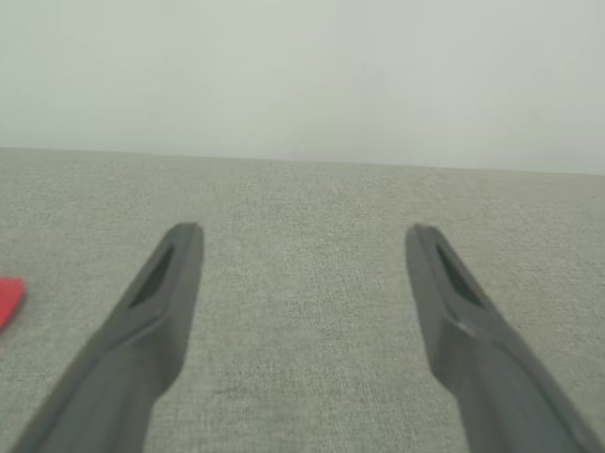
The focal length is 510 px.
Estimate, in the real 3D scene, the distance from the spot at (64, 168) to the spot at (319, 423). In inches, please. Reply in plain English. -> I'd say 10.8 in.
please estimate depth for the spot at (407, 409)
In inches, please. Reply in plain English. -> Around 8.4 in.
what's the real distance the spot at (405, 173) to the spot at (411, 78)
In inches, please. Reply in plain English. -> About 8.5 in, straight-line.
